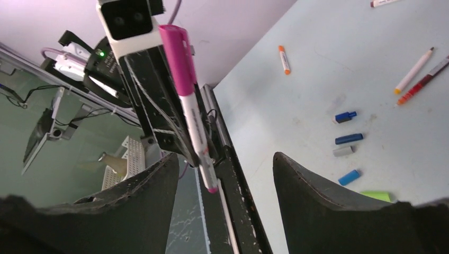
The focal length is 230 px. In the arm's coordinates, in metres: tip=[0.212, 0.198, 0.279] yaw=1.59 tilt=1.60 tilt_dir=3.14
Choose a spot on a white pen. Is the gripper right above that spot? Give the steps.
White pen: at (423, 60)
Spot straight below the gripper: (370, 239)
Gap right in the image ≈ 0.171 m
Gap up in the image ≈ 0.225 m
Image right, in the arm's axes = (cos(yaw), sin(yaw)) = (cos(1.59), sin(1.59)) = (-0.019, 1.000)
Image up, in the arm's axes = (-sin(yaw), cos(yaw)) = (-1.000, -0.019)
Move = gap right · image right + gap up · image up = 0.171 · (-0.019, 1.000) + 0.225 · (-1.000, -0.019) = (-0.228, 0.167) m
Target = tip + move = (0.212, 0.198) + (-0.228, 0.167) = (-0.016, 0.365) m
Length of the move = √((-0.228)² + 0.167²) = 0.283 m
Lined up (within 0.02 m)? 0.283 ≥ 0.02, so no
